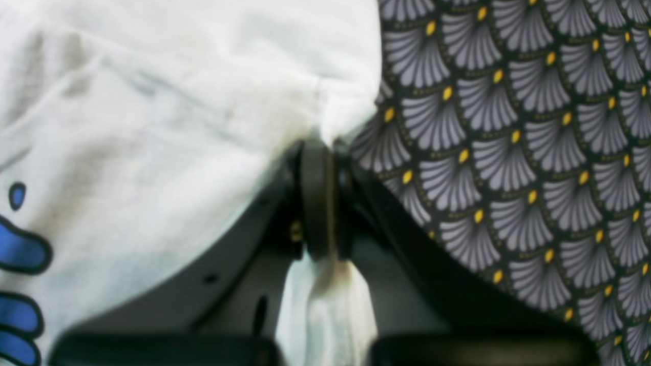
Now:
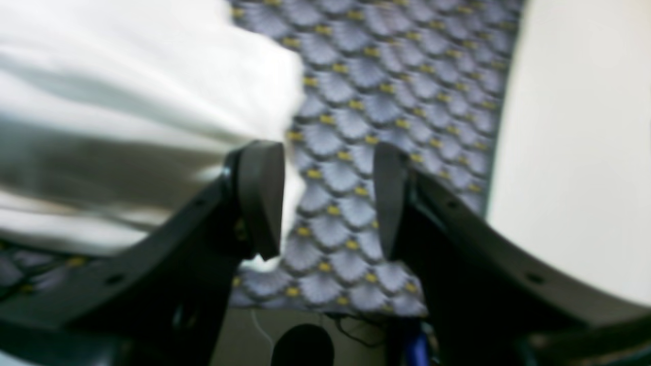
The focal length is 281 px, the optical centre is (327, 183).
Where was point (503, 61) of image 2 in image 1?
out of view
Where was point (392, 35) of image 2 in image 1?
out of view
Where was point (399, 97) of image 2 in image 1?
out of view
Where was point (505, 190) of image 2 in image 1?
out of view
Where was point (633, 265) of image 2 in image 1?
out of view
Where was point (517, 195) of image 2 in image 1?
out of view
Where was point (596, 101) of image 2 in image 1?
out of view
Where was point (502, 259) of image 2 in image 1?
on the gripper
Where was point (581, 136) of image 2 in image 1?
out of view
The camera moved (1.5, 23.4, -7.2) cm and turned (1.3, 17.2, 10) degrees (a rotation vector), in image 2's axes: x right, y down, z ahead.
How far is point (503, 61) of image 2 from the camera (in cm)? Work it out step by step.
Match in image 1: out of view, so can't triangulate
Depth: about 26.9 cm
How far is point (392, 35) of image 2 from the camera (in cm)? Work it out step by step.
Match in image 1: out of view, so can't triangulate
Depth: about 21.9 cm
